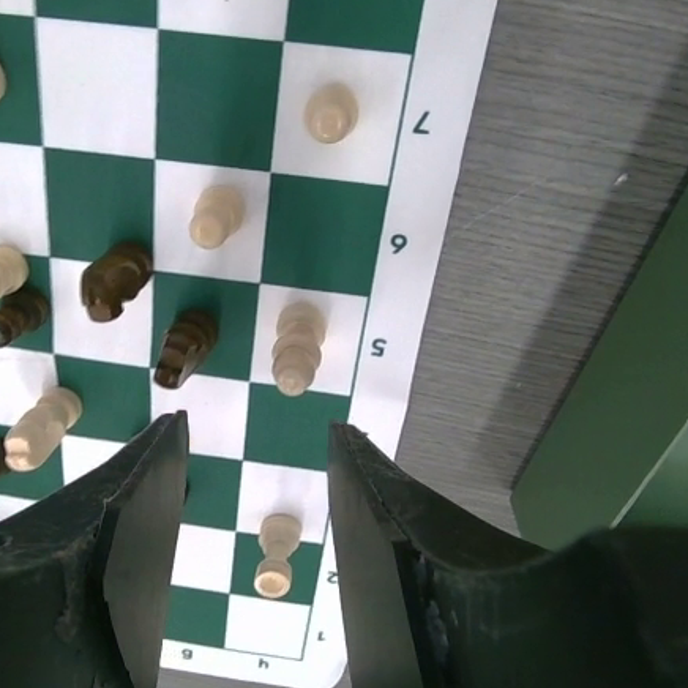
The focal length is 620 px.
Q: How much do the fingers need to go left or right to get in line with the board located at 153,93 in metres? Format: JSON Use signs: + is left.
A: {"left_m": 0.031}
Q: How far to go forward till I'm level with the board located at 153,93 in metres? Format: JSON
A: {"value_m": 0.099}
